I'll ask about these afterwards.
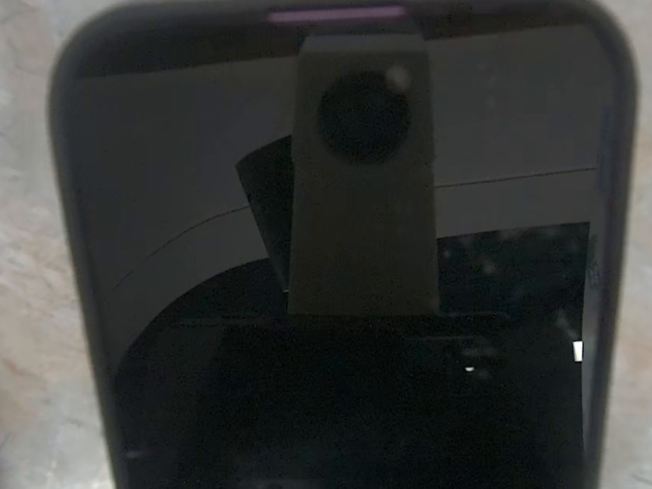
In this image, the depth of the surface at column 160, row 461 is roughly 8 cm.
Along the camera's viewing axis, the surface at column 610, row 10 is 7 cm out.
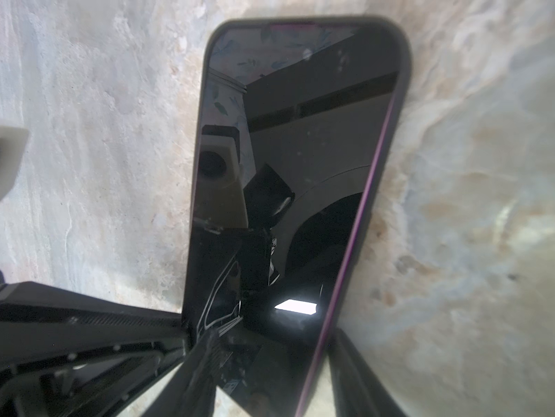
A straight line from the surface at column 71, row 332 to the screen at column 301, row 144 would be 11 cm long.
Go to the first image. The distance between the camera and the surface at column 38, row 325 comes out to 9 cm.
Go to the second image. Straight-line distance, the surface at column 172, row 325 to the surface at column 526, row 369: 14 cm.
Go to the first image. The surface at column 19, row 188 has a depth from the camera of 8 cm.
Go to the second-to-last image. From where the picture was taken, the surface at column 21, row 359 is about 9 cm away.
